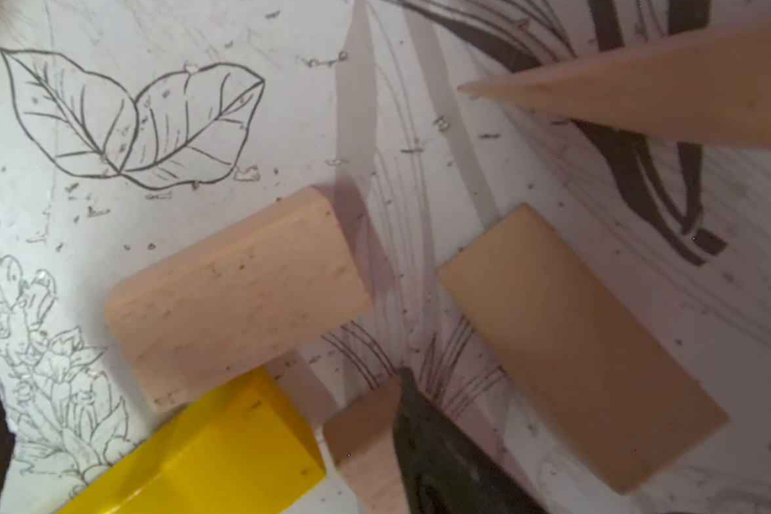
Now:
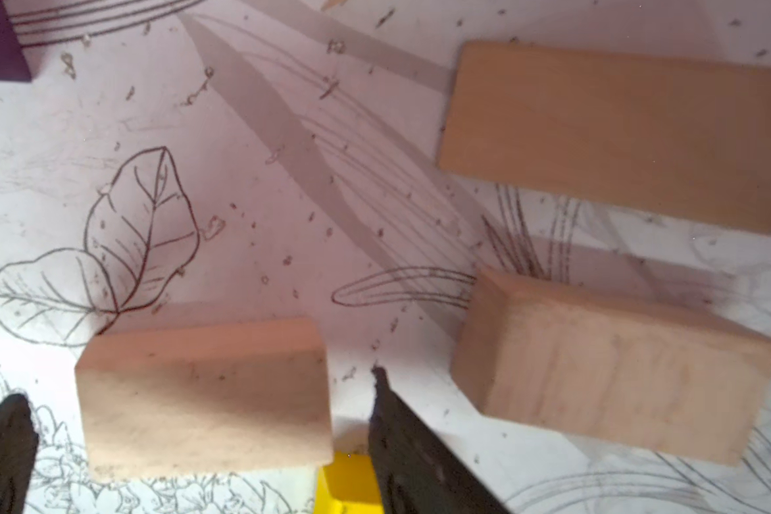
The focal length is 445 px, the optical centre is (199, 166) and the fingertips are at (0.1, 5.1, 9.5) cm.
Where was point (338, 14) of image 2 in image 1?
[463, 102]
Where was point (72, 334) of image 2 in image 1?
[67, 157]
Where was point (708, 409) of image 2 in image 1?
out of view
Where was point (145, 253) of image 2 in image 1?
[180, 146]
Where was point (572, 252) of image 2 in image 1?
[469, 407]
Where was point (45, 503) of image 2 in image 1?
out of view
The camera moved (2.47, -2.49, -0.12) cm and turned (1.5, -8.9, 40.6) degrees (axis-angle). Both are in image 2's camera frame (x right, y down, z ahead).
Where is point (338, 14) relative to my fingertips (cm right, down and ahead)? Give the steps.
Match in image 1: (463, 102)
Lens distortion: small
With the camera's turn undone = (463, 102) rotated by (-1.5, 8.9, -40.6) degrees = (442, -87)
Disparity in x = 442 - 338 = 104 px
Pixels from centre = 442 - 199 = 243 px
Depth = (focal length × move right - pixels from centre × move ahead) / disparity = (445 × 2.47 - 243 × (-0.12)) / 104 = (1099.15 - (-29.16)) / 104 = 1128.31 / 104 = 10.8 cm
Right of the camera ≈ 3.4 cm
Down from the camera ≈ -3.5 cm
From the fingertips = (right, down, depth) - fingertips = (3.4, -3.5, 10.8) - (0.1, 5.1, 9.5) = (3.3, -8.6, 1.3) cm
Between the fingers? no
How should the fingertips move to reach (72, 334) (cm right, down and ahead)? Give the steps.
Match in image 1: (67, 157)
Lens distortion: small, but non-square pixels can throw off triangulation
Estimated depth ≈ 12.0 cm
Right of the camera ≈ -3.4 cm
Down from the camera ≈ 4.2 cm
From the fingertips = (right, down, depth) - fingertips = (-3.4, 4.2, 12.0) - (0.1, 5.1, 9.5) = (-3.5, -0.9, 2.5) cm
Between the fingers? no
